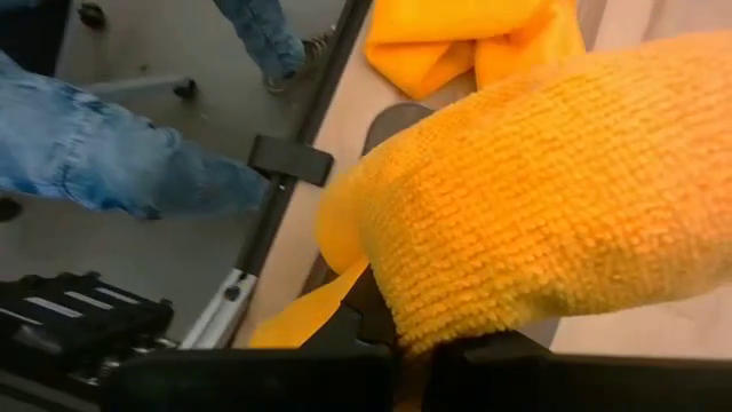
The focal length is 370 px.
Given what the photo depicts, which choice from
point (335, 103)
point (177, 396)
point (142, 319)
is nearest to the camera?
point (177, 396)

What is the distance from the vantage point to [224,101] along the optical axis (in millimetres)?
1044

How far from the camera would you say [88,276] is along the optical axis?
0.431m

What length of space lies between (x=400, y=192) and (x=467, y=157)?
0.015 metres

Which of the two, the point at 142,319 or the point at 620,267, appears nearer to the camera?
the point at 620,267

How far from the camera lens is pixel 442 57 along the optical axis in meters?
0.282

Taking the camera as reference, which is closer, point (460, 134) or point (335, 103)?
point (460, 134)

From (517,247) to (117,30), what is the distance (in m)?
1.352

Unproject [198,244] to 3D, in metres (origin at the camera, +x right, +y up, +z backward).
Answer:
(-0.477, -0.102, -1.041)

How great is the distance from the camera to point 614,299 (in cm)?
7.0

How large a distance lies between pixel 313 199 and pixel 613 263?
23.5 cm

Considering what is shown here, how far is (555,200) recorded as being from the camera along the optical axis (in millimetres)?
67

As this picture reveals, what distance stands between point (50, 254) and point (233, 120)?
0.638m

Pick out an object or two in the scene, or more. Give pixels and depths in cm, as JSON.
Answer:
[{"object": "loose yellow-orange towel", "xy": [459, 41], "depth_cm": 27.8}]

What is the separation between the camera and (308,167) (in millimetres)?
280

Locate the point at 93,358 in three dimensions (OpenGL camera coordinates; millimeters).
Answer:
(-226, -124, -301)

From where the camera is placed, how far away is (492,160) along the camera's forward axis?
0.071 metres

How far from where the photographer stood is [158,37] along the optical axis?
1.062m
